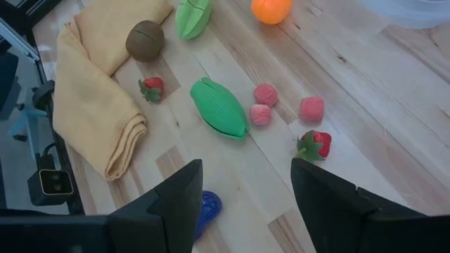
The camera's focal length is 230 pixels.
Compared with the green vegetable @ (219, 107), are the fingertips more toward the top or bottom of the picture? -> The fingertips are nearer the bottom of the picture than the green vegetable @ (219, 107).
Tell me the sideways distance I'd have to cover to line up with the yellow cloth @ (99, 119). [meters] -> Roughly 0.212 m to the left.
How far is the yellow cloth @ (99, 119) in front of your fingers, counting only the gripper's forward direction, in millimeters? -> 247 mm forward.
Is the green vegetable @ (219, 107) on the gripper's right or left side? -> For the green vegetable @ (219, 107), it's left.
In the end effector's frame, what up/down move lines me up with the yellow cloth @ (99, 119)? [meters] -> Shift 0.059 m down.
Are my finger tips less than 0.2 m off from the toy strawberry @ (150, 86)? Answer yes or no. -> No
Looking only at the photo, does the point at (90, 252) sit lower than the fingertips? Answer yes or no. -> Yes.
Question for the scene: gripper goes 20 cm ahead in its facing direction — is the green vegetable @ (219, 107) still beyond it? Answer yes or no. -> No
